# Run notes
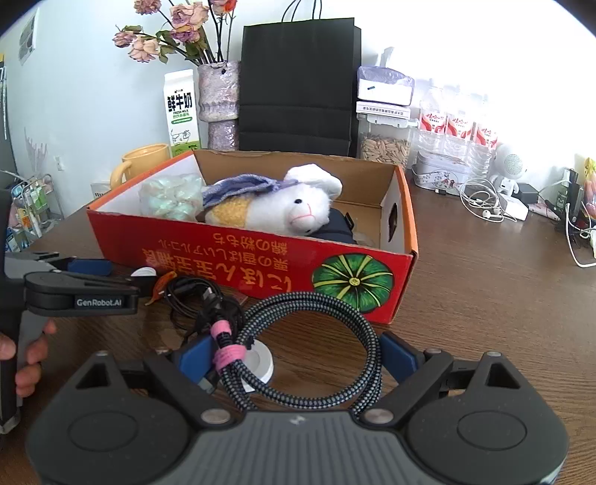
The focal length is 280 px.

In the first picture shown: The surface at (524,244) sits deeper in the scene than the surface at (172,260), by 98mm.
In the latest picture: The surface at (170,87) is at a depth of 478mm.
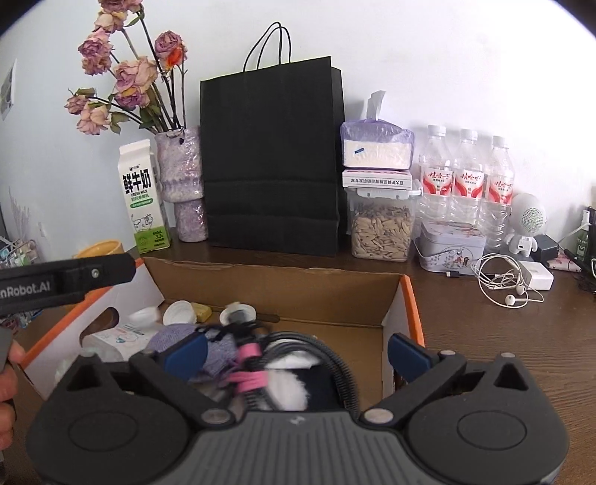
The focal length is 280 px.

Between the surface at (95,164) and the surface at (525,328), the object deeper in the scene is the surface at (95,164).
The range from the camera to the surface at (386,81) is 395mm.
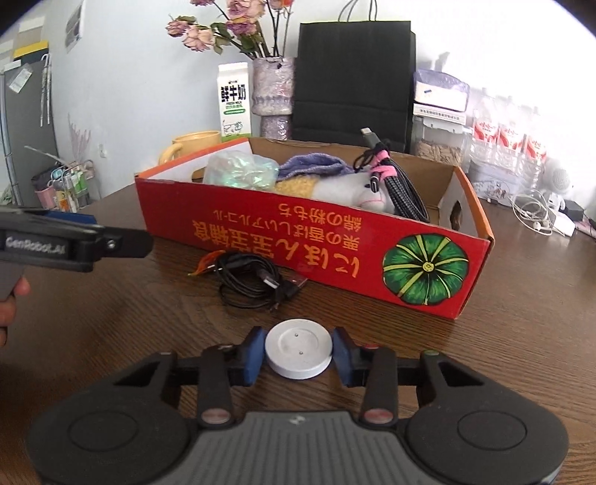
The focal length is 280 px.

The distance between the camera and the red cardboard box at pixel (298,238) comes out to 200mm.
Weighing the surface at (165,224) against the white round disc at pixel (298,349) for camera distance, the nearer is the white round disc at pixel (298,349).
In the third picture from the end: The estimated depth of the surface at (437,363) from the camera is 79mm.
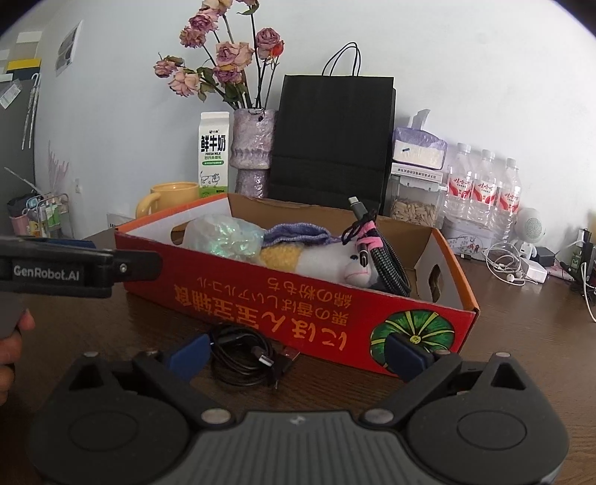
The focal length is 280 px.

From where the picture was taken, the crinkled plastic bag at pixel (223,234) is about 210mm away.
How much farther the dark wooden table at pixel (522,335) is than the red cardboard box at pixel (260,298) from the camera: 45mm.
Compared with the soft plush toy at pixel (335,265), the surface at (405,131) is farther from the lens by 211mm.
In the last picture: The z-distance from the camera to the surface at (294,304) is 191mm.
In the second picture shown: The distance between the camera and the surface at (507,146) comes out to 348mm.
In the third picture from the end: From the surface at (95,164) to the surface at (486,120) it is 1067mm.
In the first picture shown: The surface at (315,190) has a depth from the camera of 244mm.
